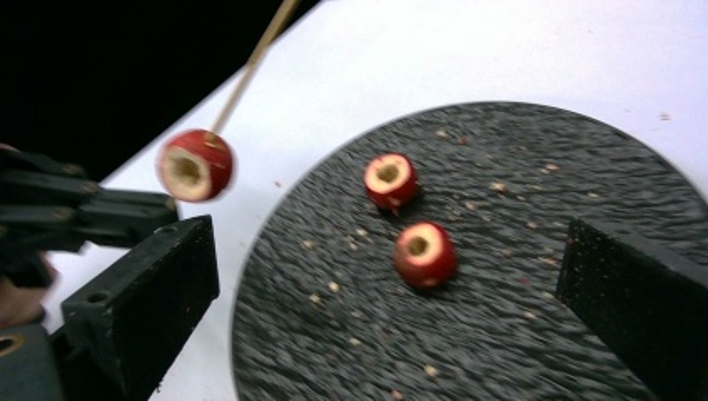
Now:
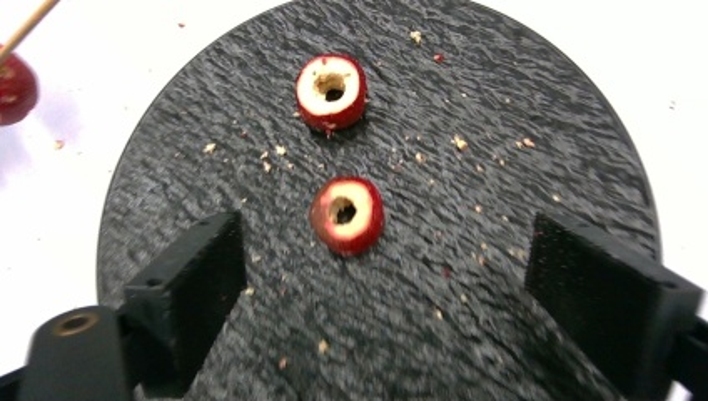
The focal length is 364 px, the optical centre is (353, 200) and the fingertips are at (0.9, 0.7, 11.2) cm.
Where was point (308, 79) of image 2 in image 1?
[371, 172]
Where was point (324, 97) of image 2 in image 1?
[386, 183]
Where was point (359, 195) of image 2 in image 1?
[429, 231]
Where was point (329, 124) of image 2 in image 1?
[393, 200]
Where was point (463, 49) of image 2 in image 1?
[478, 130]
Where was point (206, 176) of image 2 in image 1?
[309, 261]
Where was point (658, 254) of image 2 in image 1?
out of view
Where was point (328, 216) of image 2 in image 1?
[407, 252]
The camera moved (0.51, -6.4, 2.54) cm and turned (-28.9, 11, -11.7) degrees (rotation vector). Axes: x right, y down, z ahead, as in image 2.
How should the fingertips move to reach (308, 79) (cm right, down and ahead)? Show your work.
In image 1: (371, 172)
Lens distortion: small
With the camera's turn undone = (371, 172) rotated by (28.9, -11, 11.7) degrees = (324, -42)
Parallax in y = -42 - 79 = -121 px
Pixels from centre = -42 - 200 = -242 px
Depth = (focal length * move down - pixels from centre * move ahead) / parallax = (364 * (-6.4) - (-242) * 2.54) / (-121) = (-2329.6 - (-614.68)) / (-121) = -1714.92 / (-121) = 14.2 cm
Right of the camera = (x - centre x) * depth / focal length = (308 - 353) * 14.2 / 364 = -1.8 cm
Down from the camera = (y - centre y) * depth / focal length = (79 - 200) * 14.2 / 364 = -4.7 cm
Offset = (right, down, depth) - fingertips = (-1.8, -4.7, 14.2) - (0.9, 0.7, 11.2) = (-2.7, -5.4, 3.0) cm
Would closing now pinch that exact spot? no
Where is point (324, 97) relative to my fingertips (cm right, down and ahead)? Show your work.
In image 1: (386, 183)
Lens distortion: small
With the camera's turn undone = (386, 183) rotated by (28.9, -11, 11.7) degrees = (339, -22)
Parallax in y = -22 - 97 = -119 px
Pixels from centre = -22 - 200 = -222 px
Depth = (focal length * move down - pixels from centre * move ahead) / parallax = (364 * (-6.4) - (-222) * 2.54) / (-119) = (-2329.6 - (-563.88)) / (-119) = -1765.72 / (-119) = 14.8 cm
Right of the camera = (x - centre x) * depth / focal length = (324 - 353) * 14.8 / 364 = -1.2 cm
Down from the camera = (y - centre y) * depth / focal length = (97 - 200) * 14.8 / 364 = -4.2 cm
Offset = (right, down, depth) - fingertips = (-1.2, -4.2, 14.8) - (0.9, 0.7, 11.2) = (-2.1, -4.9, 3.6) cm
Would closing now pinch that exact spot? no
